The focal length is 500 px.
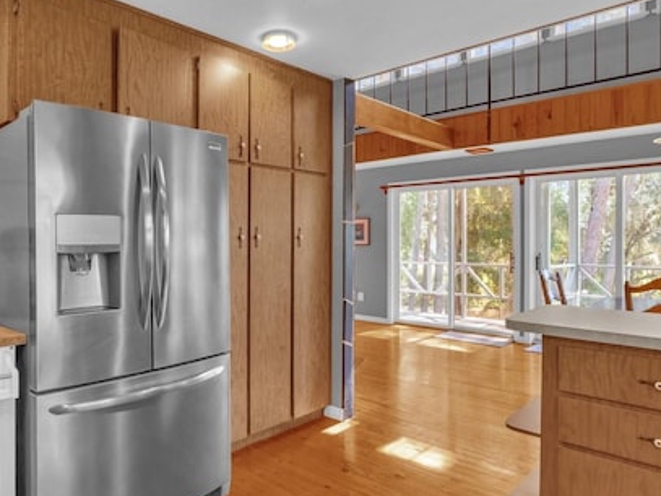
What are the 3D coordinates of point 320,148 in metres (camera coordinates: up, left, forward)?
(0.69, 0.08, 3.49)

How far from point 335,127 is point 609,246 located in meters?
4.16

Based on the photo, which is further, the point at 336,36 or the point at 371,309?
the point at 371,309

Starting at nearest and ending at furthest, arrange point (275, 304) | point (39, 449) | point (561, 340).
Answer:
point (39, 449) < point (561, 340) < point (275, 304)

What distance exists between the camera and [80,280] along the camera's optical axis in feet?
6.19

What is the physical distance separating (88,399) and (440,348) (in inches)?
187

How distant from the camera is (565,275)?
6434 millimetres

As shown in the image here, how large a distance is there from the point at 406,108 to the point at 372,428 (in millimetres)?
4882

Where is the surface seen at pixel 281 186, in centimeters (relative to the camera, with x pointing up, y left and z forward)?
(39, 32, 315)

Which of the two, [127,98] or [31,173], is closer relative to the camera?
[31,173]

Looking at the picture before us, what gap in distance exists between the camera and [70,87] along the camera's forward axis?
2068 mm

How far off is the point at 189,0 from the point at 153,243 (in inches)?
46.4

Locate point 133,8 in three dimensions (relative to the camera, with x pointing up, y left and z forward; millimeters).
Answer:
(1166, 963, 2333)

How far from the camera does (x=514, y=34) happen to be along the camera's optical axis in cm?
295

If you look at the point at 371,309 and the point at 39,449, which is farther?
the point at 371,309

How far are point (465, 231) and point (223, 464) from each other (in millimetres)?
5469

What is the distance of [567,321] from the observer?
6.83 feet

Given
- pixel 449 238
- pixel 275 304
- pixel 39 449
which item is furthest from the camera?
pixel 449 238

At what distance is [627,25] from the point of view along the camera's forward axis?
5.63 meters

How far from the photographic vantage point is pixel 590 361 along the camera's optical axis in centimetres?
196

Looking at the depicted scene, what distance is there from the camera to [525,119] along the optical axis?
5.44 meters

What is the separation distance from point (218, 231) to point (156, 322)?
0.54 metres

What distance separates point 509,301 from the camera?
22.4 feet
